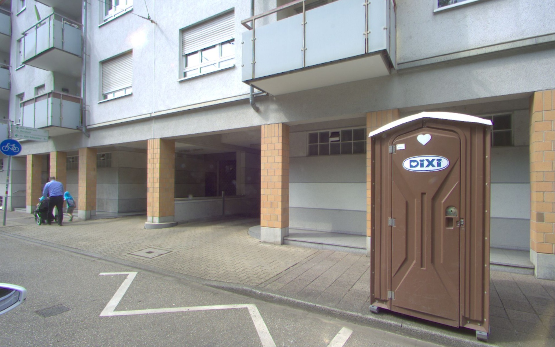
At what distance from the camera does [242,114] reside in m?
7.37

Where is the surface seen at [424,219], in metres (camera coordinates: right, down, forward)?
(1.54, 0.42, 2.98)

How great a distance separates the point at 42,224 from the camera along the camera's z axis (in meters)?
10.3

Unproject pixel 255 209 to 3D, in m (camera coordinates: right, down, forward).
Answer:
(-1.05, 1.42, 13.64)

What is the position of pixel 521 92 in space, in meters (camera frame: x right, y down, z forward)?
(3.89, -1.32, 4.54)

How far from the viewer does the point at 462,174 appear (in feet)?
9.27

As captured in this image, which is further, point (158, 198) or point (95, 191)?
point (95, 191)

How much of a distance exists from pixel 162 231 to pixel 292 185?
13.6ft

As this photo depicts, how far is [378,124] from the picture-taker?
18.4ft

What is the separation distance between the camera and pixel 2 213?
13783 mm

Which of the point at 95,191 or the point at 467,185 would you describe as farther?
the point at 95,191

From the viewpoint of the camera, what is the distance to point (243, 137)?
11025 millimetres

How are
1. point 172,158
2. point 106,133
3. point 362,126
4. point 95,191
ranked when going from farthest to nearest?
1. point 95,191
2. point 106,133
3. point 172,158
4. point 362,126

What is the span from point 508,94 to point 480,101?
0.38 metres

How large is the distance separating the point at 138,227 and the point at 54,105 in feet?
19.2

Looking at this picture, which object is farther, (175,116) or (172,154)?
(172,154)

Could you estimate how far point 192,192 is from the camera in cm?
1609

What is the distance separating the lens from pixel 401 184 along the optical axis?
3.14 m

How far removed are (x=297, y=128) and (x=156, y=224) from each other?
525 cm

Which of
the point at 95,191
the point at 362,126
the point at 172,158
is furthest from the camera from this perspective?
the point at 95,191

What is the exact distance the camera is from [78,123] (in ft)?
37.0

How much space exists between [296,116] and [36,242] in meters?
7.55

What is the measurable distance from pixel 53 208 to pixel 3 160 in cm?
1017
